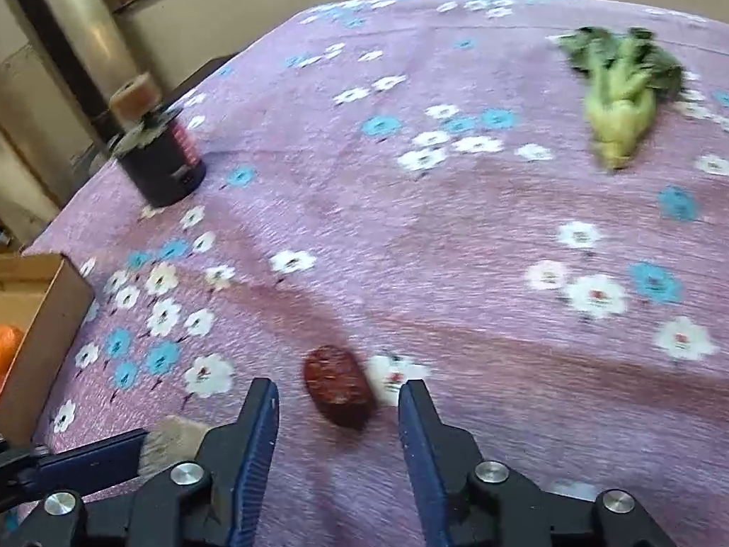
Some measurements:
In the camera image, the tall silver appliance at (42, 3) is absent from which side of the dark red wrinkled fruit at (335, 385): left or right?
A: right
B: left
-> A
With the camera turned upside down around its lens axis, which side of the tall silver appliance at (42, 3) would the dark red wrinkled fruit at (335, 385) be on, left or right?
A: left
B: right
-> A
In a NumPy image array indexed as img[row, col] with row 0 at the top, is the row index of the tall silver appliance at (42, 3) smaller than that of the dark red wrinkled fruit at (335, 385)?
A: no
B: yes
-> B
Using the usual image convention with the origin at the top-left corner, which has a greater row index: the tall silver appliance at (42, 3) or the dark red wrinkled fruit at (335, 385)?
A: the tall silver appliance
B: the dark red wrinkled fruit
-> B
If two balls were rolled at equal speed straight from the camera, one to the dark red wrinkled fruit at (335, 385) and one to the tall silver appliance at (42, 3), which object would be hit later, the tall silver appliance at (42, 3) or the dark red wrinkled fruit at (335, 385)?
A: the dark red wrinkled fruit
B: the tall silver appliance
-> B
